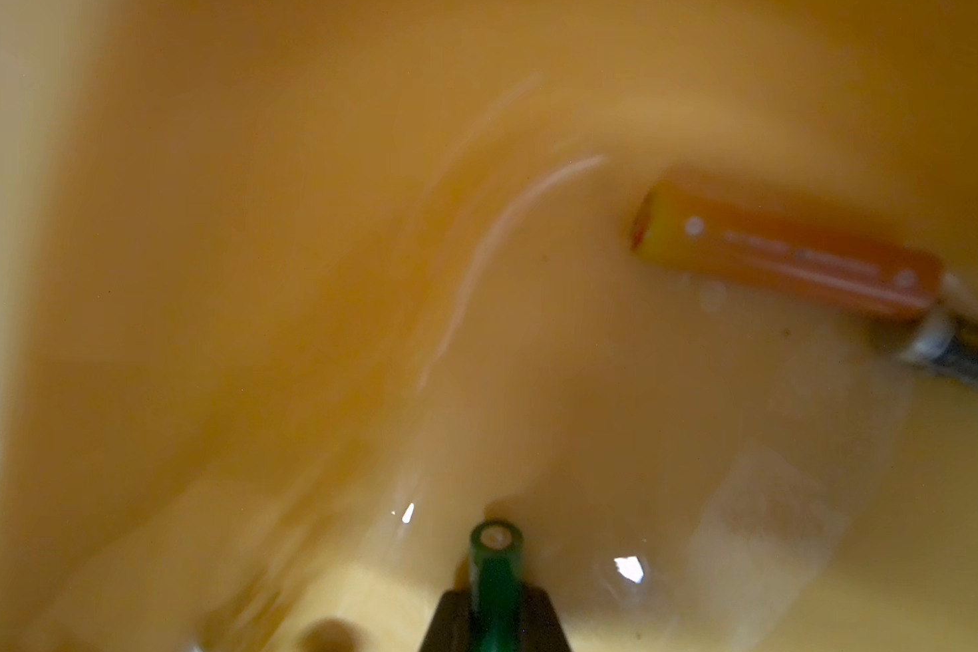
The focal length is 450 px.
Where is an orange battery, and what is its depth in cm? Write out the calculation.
Pixel: (702, 234)
Edges: (637, 213), (936, 299)
Apparent size = √((936 − 637)² + (299 − 213)²) = 311 px
Actual size ≈ 4.7 cm
Depth = focal length × actual size ÷ apparent size = 450 × 4.7 ÷ 311 = 6.8 cm
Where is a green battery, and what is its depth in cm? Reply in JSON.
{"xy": [493, 539], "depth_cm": 8.5}
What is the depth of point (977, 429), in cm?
7.5
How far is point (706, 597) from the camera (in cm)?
8.7
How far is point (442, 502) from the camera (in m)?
0.087
